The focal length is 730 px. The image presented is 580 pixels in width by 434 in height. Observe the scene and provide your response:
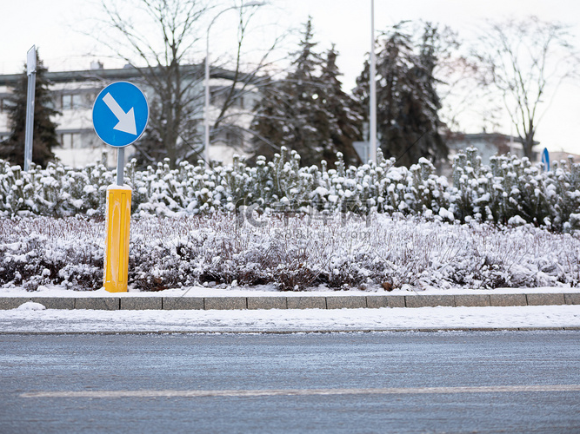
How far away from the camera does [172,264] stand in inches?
351

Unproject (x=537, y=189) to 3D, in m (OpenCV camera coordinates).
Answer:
(4.83, -0.53, 14.11)

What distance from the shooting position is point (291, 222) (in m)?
11.3

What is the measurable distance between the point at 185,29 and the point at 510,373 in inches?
969

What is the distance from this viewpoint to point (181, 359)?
16.8ft

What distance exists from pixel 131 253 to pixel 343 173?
23.4 ft

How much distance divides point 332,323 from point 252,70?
2356 centimetres

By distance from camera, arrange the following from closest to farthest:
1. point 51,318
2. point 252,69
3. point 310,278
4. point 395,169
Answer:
point 51,318 → point 310,278 → point 395,169 → point 252,69

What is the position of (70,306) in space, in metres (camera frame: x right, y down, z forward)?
(-2.38, 0.98, 7.93)

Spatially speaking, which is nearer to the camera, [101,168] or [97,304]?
[97,304]

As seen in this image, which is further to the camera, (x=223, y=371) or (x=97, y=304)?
(x=97, y=304)

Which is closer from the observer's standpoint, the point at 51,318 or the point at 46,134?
the point at 51,318

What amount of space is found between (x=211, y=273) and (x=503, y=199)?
740 centimetres

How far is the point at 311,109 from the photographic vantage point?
50545mm

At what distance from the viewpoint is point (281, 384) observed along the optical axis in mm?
4286

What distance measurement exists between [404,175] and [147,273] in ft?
26.0

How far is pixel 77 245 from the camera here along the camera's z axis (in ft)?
30.3

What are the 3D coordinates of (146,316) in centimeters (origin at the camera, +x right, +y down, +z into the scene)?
(-145, 101, 738)

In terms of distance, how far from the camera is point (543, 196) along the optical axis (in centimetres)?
1409

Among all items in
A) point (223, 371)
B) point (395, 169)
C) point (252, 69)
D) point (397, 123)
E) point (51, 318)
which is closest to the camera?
point (223, 371)

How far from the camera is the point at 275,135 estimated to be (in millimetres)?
48676

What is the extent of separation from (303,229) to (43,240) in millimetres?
3464

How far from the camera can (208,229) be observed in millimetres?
10182
